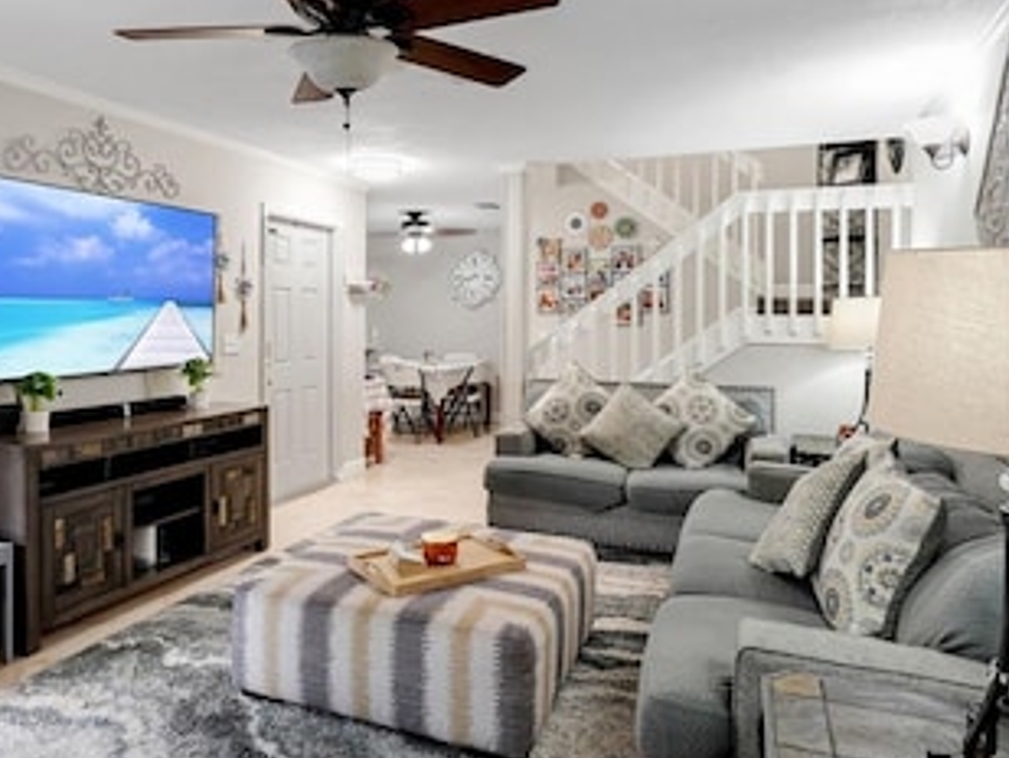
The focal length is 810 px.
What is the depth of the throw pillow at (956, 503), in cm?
211.9
